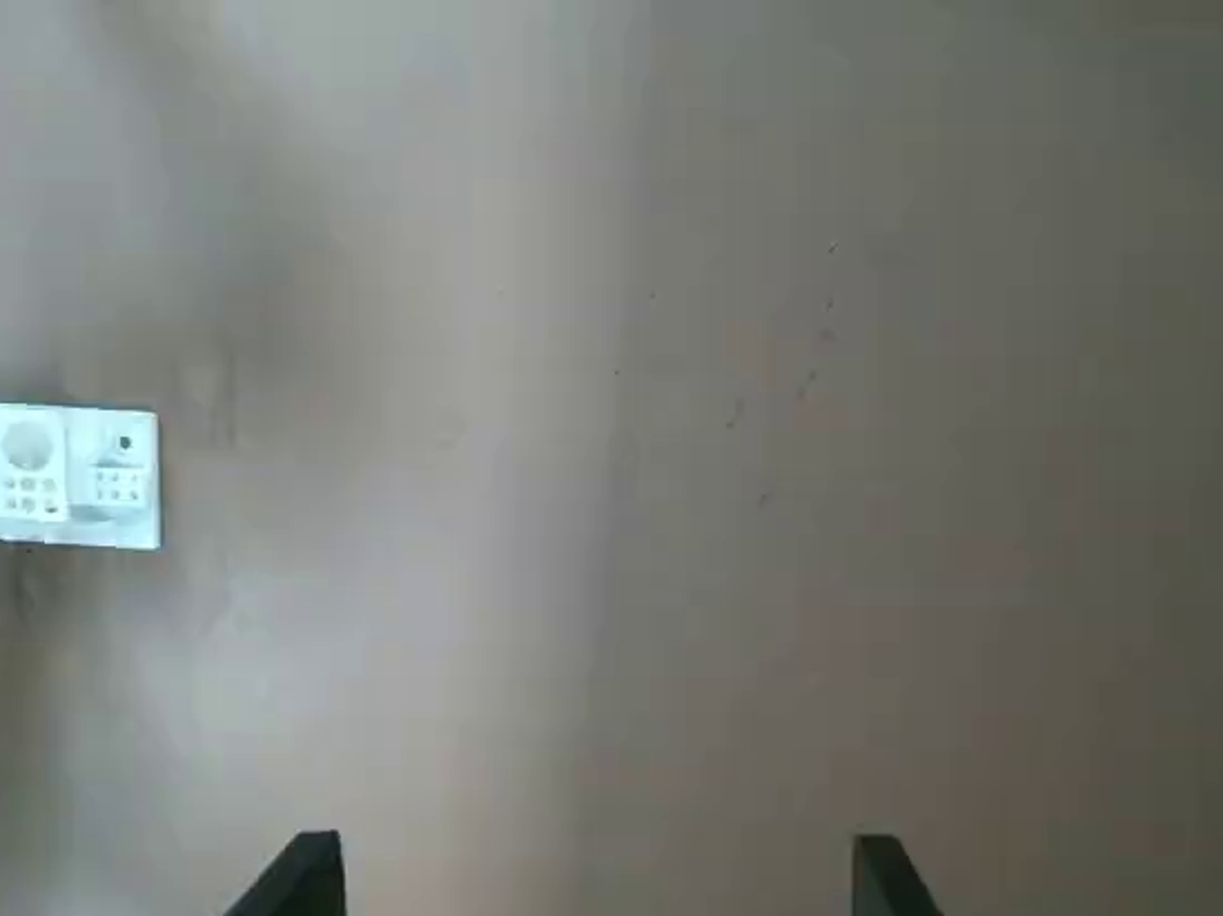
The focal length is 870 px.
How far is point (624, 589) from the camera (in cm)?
61.0
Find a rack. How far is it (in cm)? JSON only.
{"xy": [50, 473], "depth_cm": 61.1}
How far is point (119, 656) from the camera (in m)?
0.64
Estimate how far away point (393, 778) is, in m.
0.64
